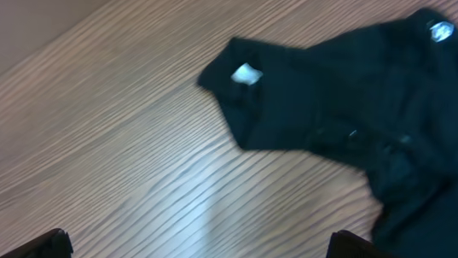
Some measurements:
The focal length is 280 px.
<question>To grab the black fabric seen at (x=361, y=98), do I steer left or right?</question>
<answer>I'm going with right.</answer>
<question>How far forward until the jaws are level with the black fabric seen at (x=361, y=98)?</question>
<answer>It's 0.236 meters.</answer>
